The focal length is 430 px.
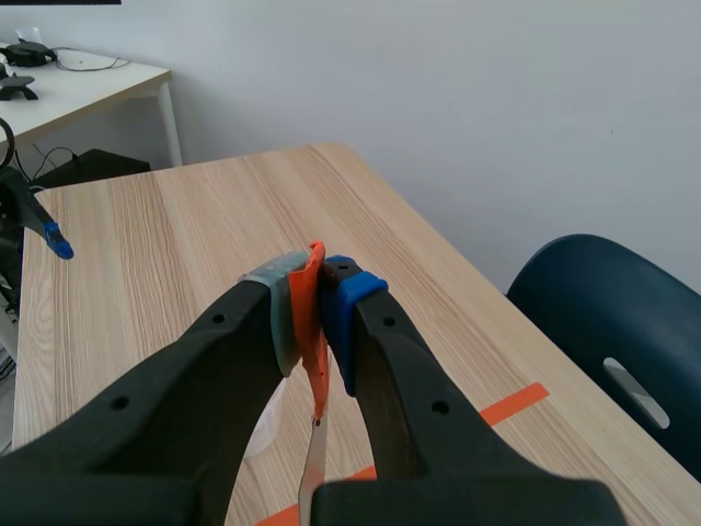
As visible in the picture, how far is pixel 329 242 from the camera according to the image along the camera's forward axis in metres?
0.68

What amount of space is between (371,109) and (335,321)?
1057 millimetres

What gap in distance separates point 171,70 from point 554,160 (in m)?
1.07

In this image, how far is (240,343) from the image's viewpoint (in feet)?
0.29

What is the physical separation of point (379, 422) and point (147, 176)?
0.83 metres

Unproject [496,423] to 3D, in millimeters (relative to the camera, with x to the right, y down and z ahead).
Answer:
(152, 178, 466)

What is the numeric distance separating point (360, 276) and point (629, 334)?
584mm

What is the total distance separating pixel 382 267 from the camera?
2.115 feet

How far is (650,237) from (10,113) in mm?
1488

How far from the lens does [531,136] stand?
0.98m

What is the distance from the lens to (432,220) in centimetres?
123.0

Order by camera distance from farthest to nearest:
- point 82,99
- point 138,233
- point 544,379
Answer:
point 82,99, point 138,233, point 544,379

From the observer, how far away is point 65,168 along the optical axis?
4.158ft

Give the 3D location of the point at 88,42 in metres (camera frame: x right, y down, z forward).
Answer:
(-0.803, -0.652, 1.260)

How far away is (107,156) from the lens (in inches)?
52.60

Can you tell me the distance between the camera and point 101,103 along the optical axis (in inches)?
41.14

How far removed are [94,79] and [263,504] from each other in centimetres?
120.0

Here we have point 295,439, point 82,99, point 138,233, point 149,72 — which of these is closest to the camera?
point 295,439

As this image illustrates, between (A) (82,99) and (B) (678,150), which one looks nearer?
(B) (678,150)

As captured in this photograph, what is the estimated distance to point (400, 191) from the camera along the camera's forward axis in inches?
47.52

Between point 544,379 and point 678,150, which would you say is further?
point 678,150

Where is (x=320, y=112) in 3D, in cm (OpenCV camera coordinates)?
(-9.9, -39.6, 114.1)

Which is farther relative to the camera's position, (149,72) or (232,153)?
(232,153)
